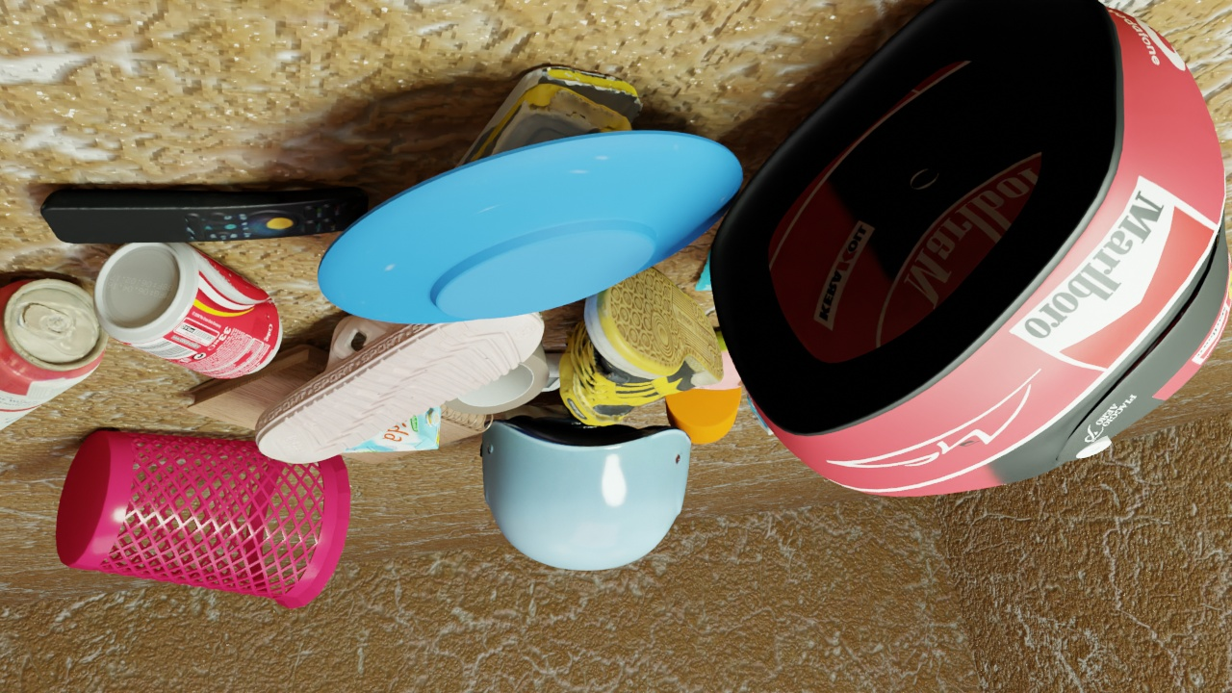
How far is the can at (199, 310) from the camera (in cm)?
52.2
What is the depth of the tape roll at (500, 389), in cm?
74.3
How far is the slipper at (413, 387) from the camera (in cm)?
66.2
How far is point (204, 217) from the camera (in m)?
0.447
